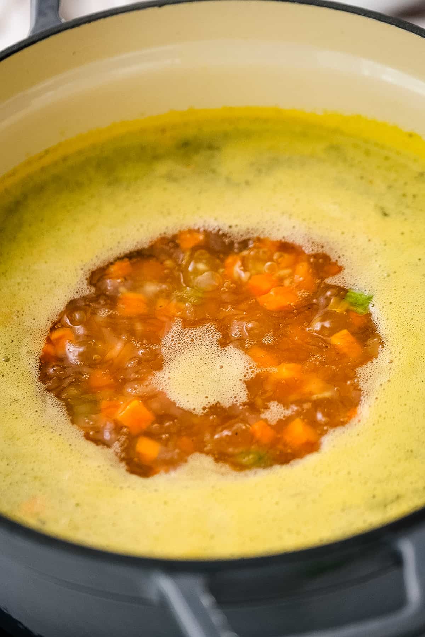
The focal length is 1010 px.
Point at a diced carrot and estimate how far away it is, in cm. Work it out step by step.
Pixel: (278, 299)
Endpoints: (259, 302), (298, 295)
Size in the image = √((298 − 259)² + (302 − 295)²) = 40 px
Real size ≈ 1.9 cm
Depth = focal length × real size / size in the image = 1010 × 1.9 / 40 = 48.0 cm
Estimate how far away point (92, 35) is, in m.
0.516
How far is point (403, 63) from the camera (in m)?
0.513
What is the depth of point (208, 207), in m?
0.532
